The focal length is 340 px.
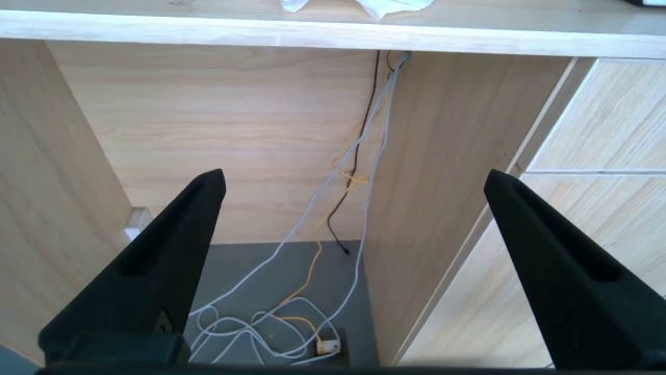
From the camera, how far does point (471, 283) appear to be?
52.3 cm

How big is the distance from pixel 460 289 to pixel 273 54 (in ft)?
1.875

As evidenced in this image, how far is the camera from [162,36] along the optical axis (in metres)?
0.260

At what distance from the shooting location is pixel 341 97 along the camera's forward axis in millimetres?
788

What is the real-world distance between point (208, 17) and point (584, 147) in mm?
402

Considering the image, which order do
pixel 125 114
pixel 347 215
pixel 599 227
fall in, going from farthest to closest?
pixel 347 215 > pixel 125 114 > pixel 599 227

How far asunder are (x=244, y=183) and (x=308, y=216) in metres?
0.232

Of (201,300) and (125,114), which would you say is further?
(201,300)

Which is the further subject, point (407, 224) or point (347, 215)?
point (347, 215)

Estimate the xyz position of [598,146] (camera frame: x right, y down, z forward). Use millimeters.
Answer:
(301, -55, 380)

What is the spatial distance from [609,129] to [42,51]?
92.4 centimetres

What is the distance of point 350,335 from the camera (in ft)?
3.300

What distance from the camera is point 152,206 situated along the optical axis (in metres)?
1.016

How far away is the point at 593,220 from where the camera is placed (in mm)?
497

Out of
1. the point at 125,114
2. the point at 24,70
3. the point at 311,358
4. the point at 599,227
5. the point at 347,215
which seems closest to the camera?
the point at 599,227

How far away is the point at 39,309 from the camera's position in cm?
66.6

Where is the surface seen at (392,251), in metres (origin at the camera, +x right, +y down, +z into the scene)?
(0.149, 0.134, 0.816)

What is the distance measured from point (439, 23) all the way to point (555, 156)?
0.232m

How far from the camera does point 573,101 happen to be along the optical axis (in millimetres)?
323

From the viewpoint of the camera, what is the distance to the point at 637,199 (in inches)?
18.53

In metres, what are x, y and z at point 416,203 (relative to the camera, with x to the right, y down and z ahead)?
(0.165, 0.017, 0.654)

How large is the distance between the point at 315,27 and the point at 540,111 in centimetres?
24.2

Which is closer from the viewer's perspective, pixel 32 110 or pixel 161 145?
pixel 32 110
